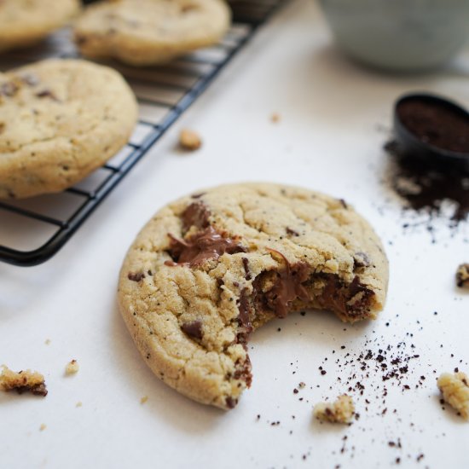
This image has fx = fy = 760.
### how far between the melted chocolate in cookie at pixel 202,247 and the crumbled cookie piece at pixel 335,410
approx. 7.2 centimetres

### What is the length of the crumbled cookie piece at pixel 335,410 at its widest or tallest, whichever is longer?
approx. 1.3 centimetres

### Determine the physical width of the melted chocolate in cookie at pixel 202,247.
approx. 2.4 centimetres

